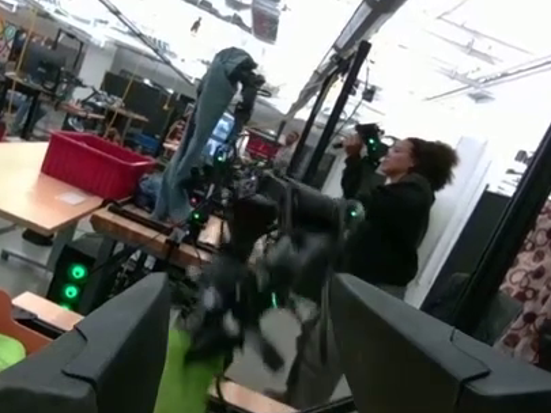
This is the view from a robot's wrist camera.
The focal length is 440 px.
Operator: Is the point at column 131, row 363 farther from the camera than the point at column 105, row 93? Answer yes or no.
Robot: No
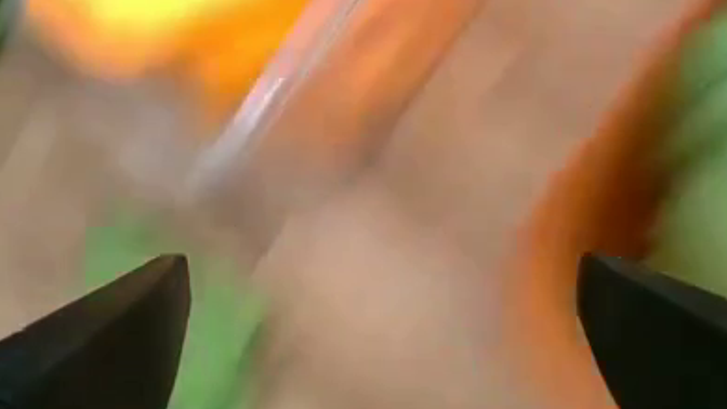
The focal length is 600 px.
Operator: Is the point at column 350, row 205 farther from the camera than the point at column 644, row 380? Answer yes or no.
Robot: Yes
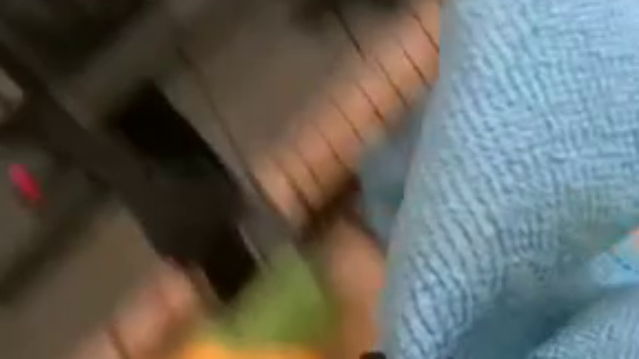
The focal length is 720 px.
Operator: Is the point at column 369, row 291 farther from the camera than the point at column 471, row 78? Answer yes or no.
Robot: Yes
